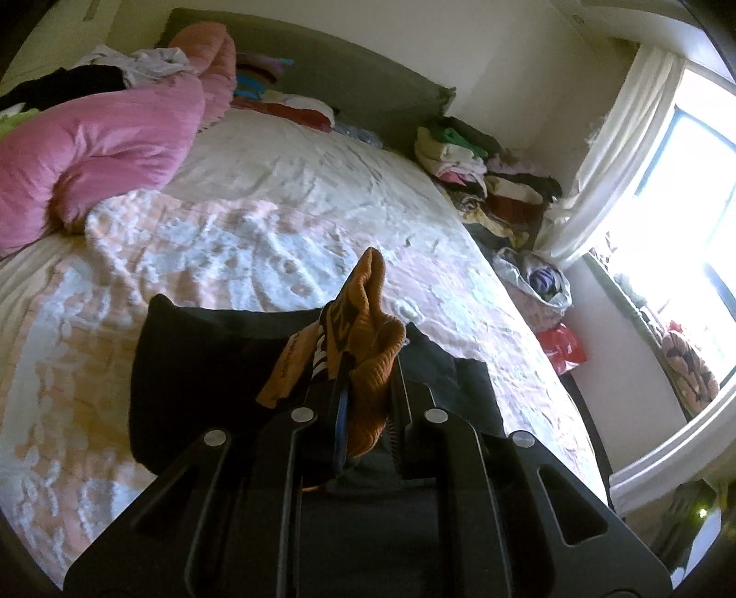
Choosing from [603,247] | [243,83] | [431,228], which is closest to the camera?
[431,228]

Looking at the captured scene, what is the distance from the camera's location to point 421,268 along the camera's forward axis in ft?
2.096

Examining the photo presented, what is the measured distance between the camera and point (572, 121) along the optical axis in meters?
1.589

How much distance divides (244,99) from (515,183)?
5.632ft

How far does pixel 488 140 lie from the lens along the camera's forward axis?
149.3cm

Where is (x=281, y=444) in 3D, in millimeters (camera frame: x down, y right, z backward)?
(40, -23, -64)

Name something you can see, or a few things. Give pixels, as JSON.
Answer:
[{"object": "pink duvet", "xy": [92, 152]}]

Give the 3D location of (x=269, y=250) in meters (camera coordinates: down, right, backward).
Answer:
(-0.068, -0.156, -0.430)

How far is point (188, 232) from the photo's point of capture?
0.381 metres

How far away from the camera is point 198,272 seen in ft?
1.068

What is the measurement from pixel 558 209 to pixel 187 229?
2.027 meters

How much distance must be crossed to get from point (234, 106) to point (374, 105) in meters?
0.908

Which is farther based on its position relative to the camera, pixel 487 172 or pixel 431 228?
pixel 487 172

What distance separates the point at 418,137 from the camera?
1699mm

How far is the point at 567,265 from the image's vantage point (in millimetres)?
1490

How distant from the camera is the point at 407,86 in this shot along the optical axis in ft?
5.073

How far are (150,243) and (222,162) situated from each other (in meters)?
0.408

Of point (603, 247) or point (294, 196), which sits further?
point (603, 247)
